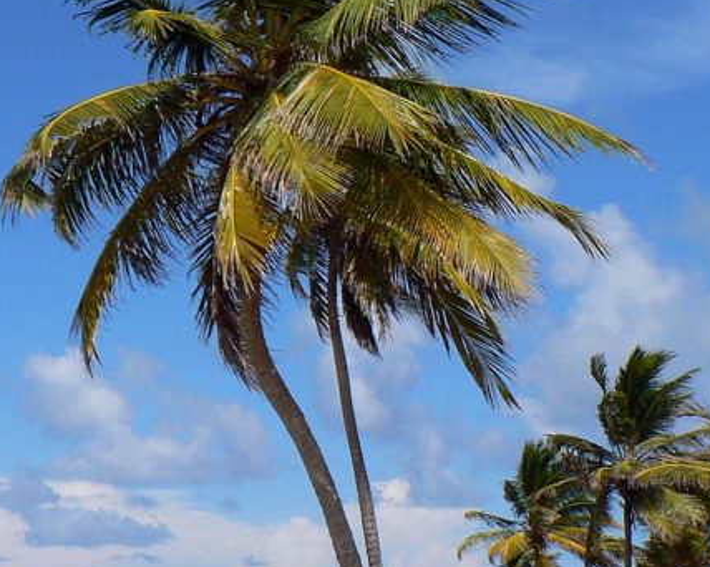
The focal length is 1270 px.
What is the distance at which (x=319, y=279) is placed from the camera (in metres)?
13.8

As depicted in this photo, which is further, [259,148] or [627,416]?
[627,416]

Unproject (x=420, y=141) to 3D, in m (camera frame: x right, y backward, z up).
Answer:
(0.59, -11.70, 1.30)

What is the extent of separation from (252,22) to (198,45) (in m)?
0.61

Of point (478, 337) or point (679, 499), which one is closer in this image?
point (478, 337)

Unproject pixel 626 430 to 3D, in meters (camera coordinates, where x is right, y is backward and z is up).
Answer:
(6.32, -30.37, -3.44)

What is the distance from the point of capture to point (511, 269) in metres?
11.3

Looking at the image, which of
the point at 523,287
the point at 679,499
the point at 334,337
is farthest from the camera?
the point at 679,499

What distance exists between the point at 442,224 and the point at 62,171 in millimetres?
4001

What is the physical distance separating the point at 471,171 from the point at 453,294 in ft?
4.86

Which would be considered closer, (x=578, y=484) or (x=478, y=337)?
(x=478, y=337)

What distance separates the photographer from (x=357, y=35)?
1207cm

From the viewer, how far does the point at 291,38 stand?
12739mm

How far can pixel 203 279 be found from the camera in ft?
43.8

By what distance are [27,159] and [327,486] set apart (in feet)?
14.3

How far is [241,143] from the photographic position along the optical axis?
1167 centimetres

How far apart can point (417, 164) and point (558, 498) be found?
23124 millimetres

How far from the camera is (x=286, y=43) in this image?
12743 millimetres

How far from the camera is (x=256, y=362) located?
12693mm

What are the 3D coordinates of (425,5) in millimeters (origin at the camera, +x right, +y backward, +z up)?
(631, -11655, 2540)

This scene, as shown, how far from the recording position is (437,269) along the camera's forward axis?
40.5ft

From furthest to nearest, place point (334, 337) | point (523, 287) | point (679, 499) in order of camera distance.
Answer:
point (679, 499) → point (334, 337) → point (523, 287)

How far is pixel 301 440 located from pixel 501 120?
3.75m
